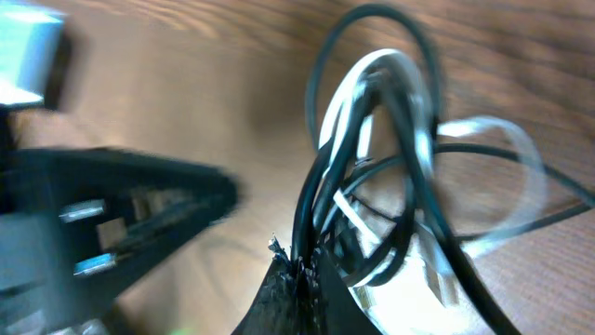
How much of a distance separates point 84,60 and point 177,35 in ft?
0.838

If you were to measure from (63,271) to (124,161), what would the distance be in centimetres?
4.5

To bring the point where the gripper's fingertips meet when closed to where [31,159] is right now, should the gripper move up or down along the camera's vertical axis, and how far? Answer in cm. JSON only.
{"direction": "up", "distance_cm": 3.7}

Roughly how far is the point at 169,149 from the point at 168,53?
12.2cm

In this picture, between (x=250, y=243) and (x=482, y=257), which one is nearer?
(x=482, y=257)

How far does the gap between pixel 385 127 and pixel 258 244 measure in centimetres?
15.7

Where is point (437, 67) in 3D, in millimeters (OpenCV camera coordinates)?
(100, -69, 209)

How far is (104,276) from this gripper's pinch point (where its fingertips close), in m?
0.077

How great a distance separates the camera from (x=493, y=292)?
0.186m

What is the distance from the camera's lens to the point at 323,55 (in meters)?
0.258

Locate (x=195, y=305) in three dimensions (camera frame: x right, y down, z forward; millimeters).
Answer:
(-109, 153, 330)

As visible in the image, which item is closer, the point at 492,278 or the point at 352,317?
the point at 352,317

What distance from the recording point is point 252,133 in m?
0.297

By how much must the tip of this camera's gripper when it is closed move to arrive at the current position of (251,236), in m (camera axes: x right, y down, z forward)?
(-0.042, 0.033, 0.197)

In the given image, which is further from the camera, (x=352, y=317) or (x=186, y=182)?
(x=186, y=182)

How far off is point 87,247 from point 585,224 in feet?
0.802

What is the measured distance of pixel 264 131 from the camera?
28.9 cm

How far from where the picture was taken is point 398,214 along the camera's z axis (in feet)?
0.717

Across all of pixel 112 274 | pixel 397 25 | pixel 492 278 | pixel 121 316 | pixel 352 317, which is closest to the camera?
pixel 352 317

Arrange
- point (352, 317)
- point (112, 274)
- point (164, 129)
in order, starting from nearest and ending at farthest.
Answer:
point (352, 317) → point (112, 274) → point (164, 129)

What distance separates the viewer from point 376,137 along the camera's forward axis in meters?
0.230

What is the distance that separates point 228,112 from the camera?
0.316 meters

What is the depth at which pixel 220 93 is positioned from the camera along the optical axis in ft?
1.062

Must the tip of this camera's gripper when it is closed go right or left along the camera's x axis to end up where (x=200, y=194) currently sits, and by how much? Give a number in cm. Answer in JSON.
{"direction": "left", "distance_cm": 4.3}

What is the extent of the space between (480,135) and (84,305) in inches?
8.93

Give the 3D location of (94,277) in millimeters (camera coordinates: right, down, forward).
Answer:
(-77, 43, 114)

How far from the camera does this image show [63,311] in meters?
0.109
